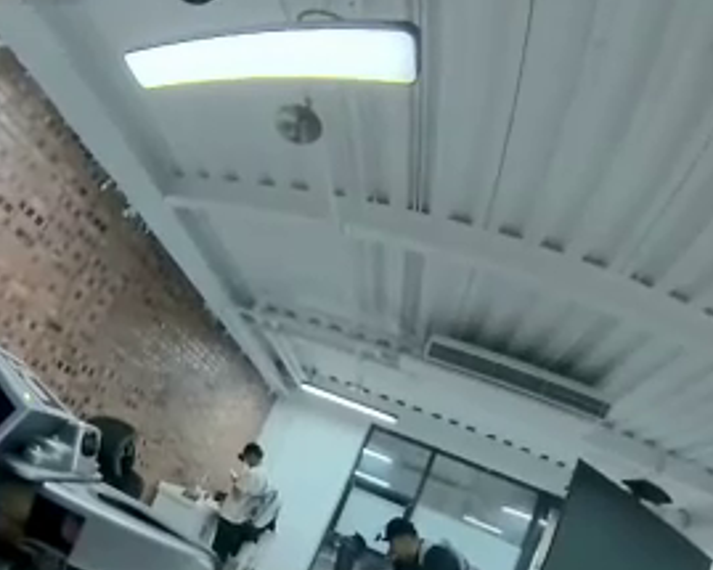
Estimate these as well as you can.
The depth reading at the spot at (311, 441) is 4.5 metres.
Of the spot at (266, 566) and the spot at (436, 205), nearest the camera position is the spot at (436, 205).
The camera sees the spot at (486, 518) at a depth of 4.0 metres.
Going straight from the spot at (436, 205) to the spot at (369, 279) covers 1.0 metres.
